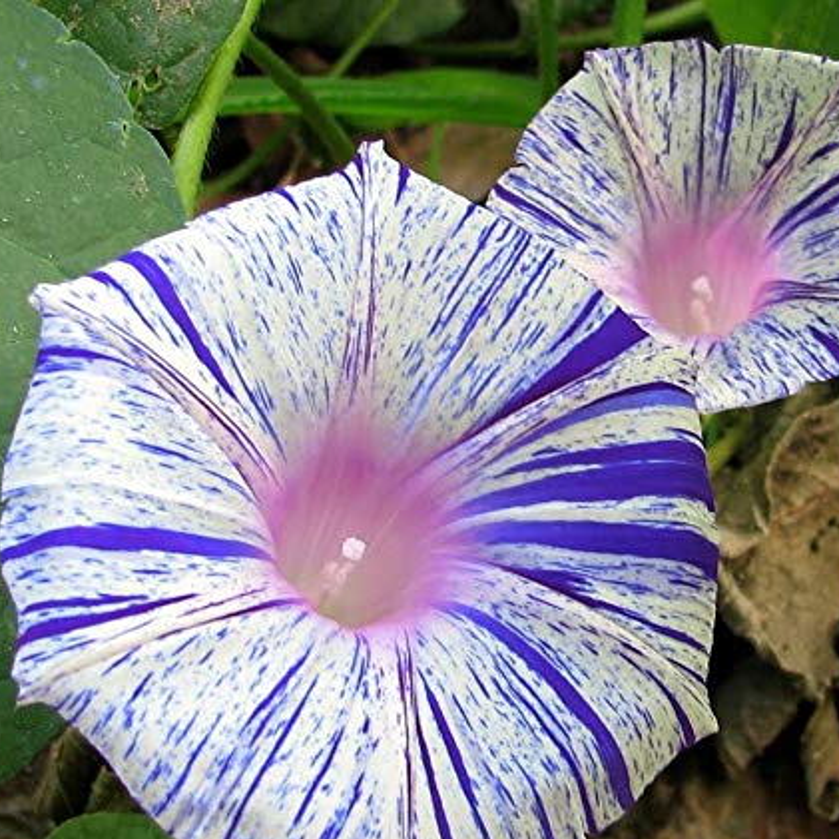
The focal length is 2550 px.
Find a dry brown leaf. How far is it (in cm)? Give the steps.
Position in the image: (792, 535)
Opposite edges: (784, 670), (804, 391)
Apparent size = sqrt((804 - 784)^2 + (670 - 391)^2) = 280 px
Physical size ≈ 2.9 cm
Depth = focal length * physical size / apparent size = 2550 * 2.9 / 280 = 26.4 cm
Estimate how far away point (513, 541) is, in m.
0.20
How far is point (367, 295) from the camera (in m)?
0.20
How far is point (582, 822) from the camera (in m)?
0.19
